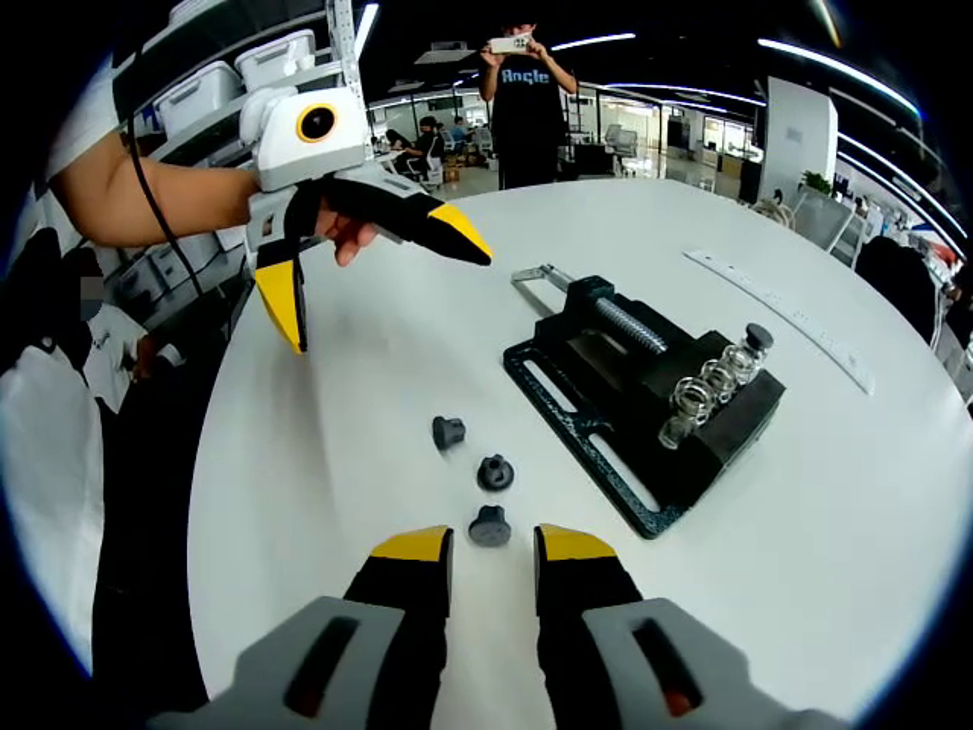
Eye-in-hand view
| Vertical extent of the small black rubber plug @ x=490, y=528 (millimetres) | 15 |
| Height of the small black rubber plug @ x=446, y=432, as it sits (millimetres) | 15 |
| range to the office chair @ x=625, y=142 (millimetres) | 3873 |
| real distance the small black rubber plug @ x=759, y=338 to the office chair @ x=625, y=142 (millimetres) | 5709 |
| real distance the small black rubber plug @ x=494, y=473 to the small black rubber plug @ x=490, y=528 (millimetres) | 29 |
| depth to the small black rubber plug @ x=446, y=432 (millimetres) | 167 |
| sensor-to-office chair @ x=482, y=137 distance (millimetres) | 4434 |
